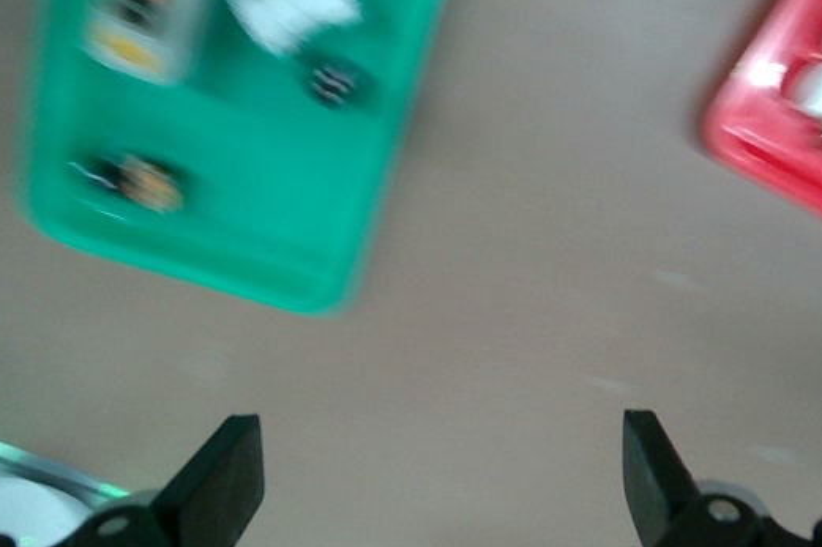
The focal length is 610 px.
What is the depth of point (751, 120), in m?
0.507
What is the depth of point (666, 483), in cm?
11.5
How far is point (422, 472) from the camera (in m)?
0.639
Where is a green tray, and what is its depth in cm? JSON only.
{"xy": [287, 171], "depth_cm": 52.0}
